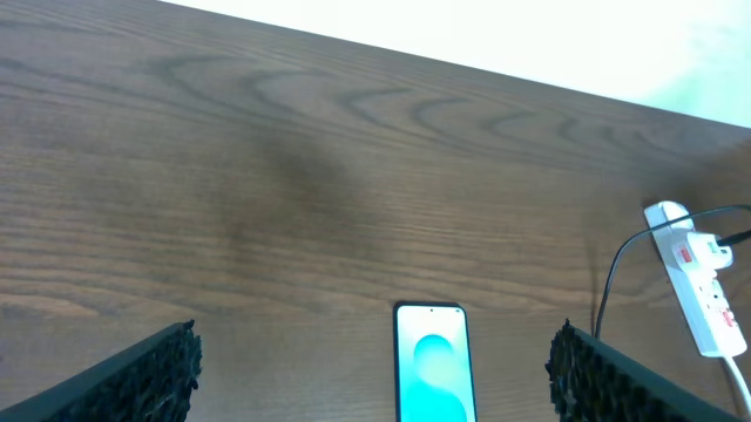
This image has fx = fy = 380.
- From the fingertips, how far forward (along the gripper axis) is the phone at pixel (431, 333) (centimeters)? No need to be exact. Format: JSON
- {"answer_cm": 21}
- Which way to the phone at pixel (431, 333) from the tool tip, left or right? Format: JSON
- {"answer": "right"}
